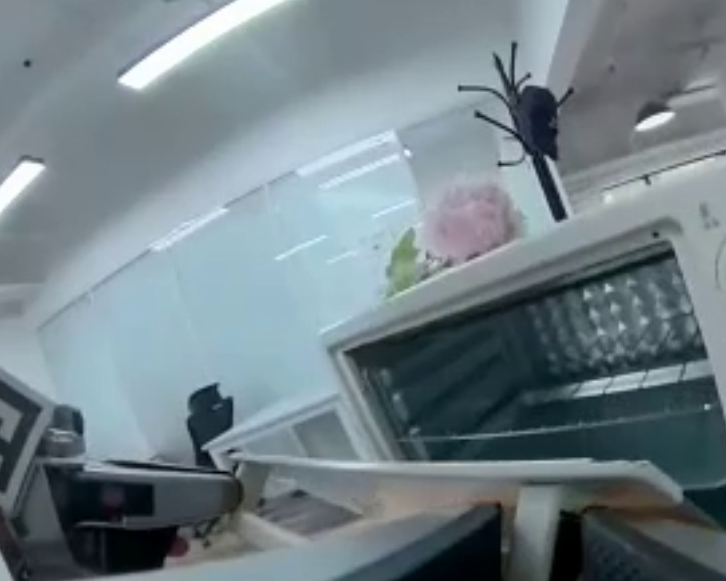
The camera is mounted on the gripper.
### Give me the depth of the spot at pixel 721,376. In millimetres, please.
138 millimetres

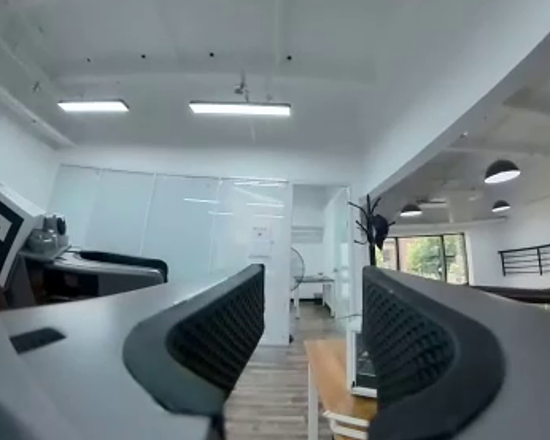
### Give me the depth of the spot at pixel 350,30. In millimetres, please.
2088 millimetres

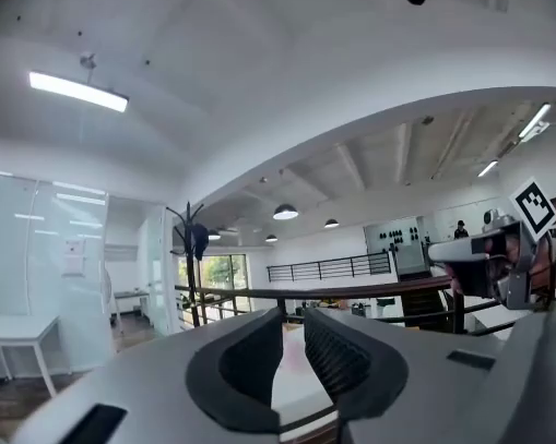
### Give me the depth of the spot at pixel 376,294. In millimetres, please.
871 millimetres

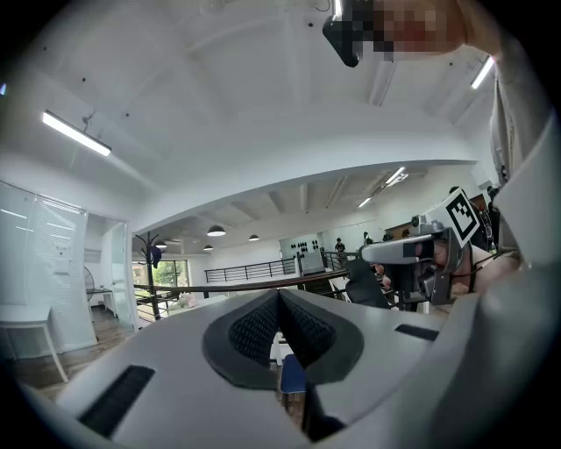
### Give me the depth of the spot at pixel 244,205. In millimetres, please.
5211 millimetres

